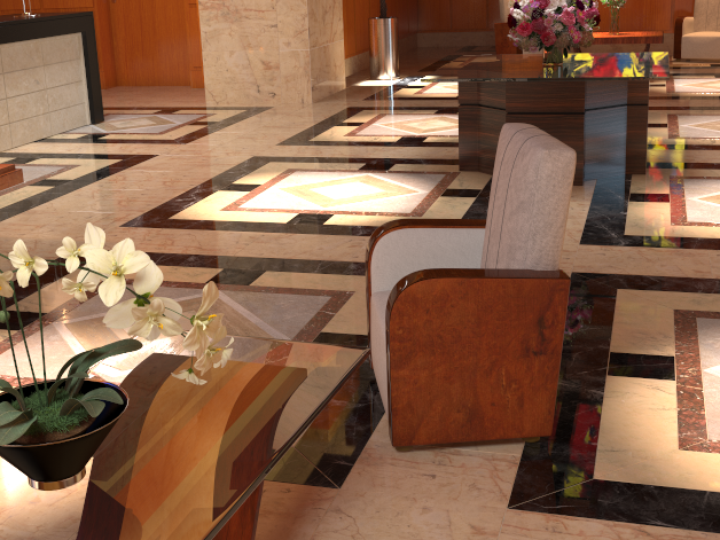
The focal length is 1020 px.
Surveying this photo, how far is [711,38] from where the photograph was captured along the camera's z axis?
44.1 ft

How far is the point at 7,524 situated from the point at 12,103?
7.84m

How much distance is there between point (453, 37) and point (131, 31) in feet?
20.6

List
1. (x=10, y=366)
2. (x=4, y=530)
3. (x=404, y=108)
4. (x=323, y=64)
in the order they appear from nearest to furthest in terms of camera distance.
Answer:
(x=4, y=530) → (x=10, y=366) → (x=404, y=108) → (x=323, y=64)

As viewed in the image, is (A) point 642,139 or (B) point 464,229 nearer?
(B) point 464,229

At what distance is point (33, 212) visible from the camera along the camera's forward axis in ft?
22.1

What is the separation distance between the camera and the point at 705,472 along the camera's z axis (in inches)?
123

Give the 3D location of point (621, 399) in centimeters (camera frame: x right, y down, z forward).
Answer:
(92, 46, 364)

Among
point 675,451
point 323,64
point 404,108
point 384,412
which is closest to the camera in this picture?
point 675,451

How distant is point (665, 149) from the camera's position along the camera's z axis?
7.97 meters

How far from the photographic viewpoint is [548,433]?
3.30 meters

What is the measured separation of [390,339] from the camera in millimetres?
3153

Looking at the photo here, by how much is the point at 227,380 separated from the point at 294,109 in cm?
851

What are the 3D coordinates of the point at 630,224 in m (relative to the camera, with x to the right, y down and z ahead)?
(1.55, -0.27, 5.89)

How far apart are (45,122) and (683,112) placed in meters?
6.11

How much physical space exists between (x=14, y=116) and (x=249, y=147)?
2.28 m

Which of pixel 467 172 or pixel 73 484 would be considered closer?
pixel 73 484

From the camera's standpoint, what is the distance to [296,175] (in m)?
7.55

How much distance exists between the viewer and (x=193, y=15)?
42.0 ft

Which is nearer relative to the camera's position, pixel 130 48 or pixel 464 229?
pixel 464 229

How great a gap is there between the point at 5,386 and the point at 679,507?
6.26ft

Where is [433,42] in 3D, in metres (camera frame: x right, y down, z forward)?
(1.29, -3.98, 17.68)

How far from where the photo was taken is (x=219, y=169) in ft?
26.0
